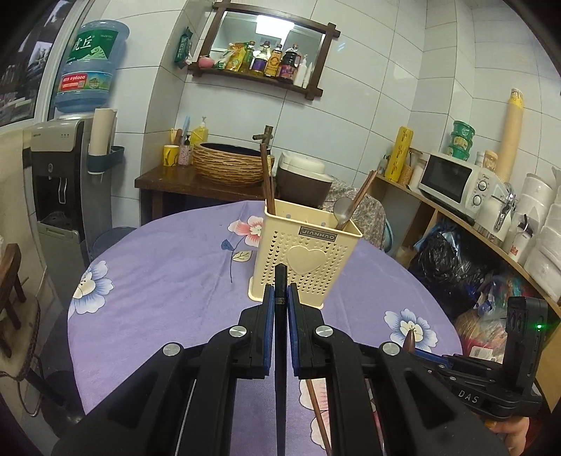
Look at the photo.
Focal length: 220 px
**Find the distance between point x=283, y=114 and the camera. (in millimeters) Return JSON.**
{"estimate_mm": 1096}

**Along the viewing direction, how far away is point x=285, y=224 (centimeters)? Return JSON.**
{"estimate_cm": 27.6}

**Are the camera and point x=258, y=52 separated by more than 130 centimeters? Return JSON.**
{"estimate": false}

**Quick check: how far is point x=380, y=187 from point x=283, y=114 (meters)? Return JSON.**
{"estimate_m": 0.823}

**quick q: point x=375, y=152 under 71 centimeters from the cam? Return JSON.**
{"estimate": false}

